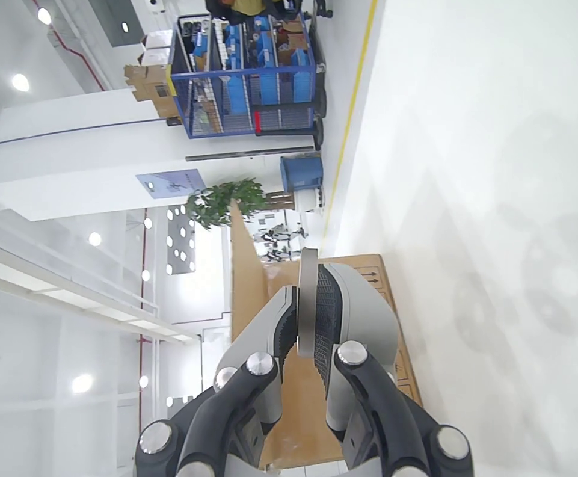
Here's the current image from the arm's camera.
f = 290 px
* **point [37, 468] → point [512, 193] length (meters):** 5.90
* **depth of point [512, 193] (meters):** 0.16
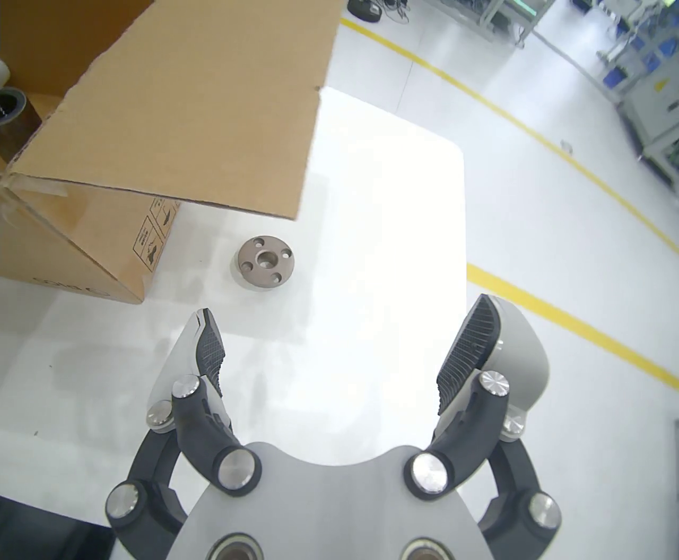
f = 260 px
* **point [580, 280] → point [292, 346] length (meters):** 1.85
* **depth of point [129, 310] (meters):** 0.24
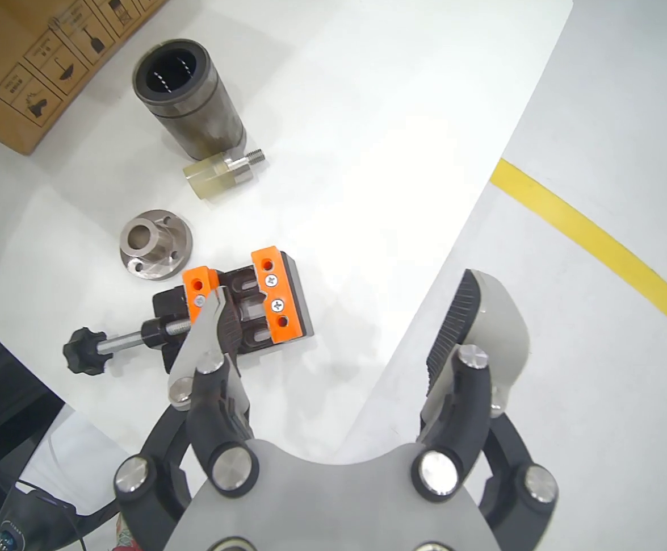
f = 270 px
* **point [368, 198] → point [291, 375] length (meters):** 0.15
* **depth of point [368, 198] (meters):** 0.22
